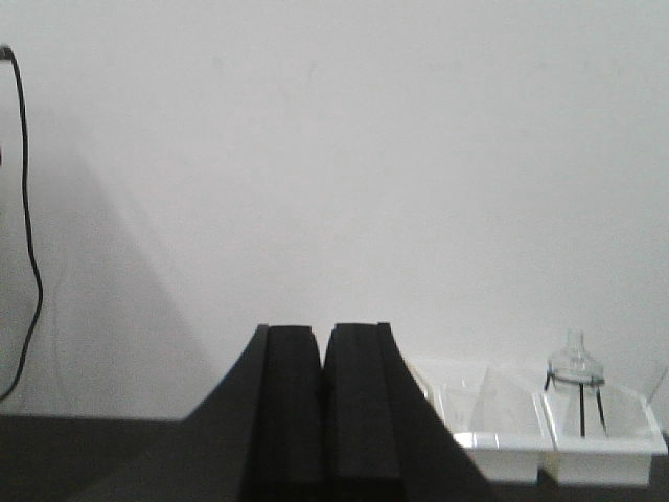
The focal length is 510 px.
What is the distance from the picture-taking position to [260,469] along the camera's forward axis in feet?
0.248

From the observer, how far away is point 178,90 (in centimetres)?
91.3

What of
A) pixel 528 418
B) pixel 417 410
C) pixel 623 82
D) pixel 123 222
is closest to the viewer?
pixel 417 410

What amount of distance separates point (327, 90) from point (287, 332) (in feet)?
2.822

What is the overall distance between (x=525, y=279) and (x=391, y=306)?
0.812ft

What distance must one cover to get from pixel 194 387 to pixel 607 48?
3.155ft

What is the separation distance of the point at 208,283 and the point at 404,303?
0.346 metres

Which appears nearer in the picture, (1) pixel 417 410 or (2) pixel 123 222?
(1) pixel 417 410

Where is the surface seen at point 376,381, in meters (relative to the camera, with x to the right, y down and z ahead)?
(0.010, 0.027, 0.092)

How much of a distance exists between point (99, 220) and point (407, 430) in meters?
0.910

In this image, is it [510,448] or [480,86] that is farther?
[480,86]

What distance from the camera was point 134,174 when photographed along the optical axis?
2.964 feet

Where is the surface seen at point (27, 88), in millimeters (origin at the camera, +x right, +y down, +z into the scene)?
(-511, -249, 898)

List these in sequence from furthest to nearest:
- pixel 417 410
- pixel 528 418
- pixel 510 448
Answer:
pixel 528 418, pixel 510 448, pixel 417 410

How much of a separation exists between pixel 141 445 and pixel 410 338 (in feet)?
1.521

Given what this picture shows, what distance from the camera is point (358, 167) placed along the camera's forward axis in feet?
3.037

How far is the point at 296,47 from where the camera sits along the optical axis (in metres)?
0.927

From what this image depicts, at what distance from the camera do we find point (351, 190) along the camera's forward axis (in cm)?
92.3

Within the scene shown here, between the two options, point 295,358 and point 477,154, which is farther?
point 477,154

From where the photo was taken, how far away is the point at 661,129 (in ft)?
3.146

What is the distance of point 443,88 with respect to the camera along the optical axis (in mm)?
939

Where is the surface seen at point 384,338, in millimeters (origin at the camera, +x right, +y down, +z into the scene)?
(13, 22, 108)

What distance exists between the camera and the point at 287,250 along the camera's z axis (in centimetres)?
91.2
